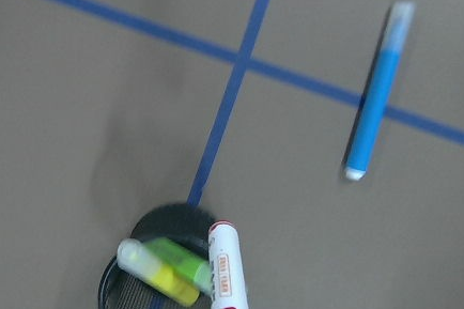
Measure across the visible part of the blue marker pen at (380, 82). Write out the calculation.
True size ≈ 14.0 cm
Edges: (351, 180), (405, 1)
Size in the image = √((405 - 351)² + (180 - 1)²) = 187 px
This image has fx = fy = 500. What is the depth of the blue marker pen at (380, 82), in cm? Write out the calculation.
Distance from the camera = focal length × true size / size in the image = 500 × 14.0 / 187 = 37.4 cm
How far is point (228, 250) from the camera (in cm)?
21.3
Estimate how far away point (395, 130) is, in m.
0.392
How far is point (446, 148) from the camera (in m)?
0.394
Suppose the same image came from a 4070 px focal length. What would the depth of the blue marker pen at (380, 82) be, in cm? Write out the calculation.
Distance from the camera = focal length × true size / size in the image = 4070 × 14.0 / 187 = 304.7 cm
